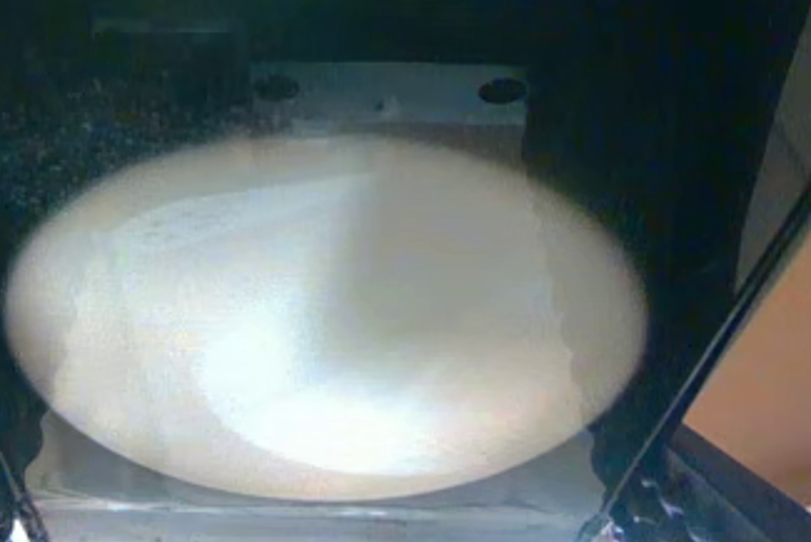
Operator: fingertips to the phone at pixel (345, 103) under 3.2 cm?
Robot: No.
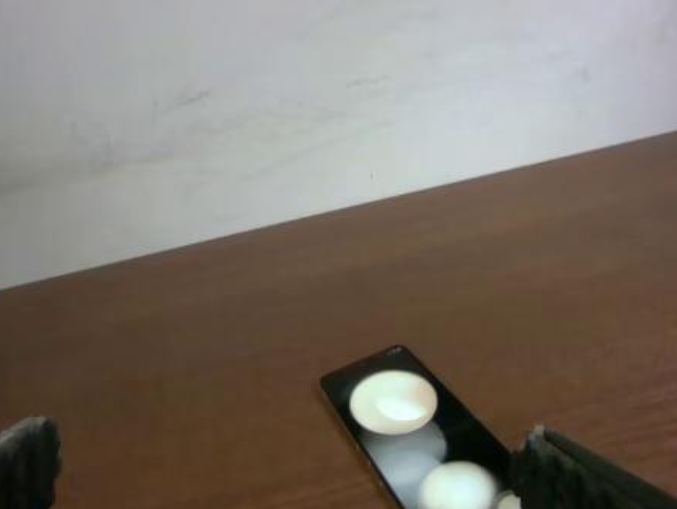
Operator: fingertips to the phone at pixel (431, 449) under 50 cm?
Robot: Yes.
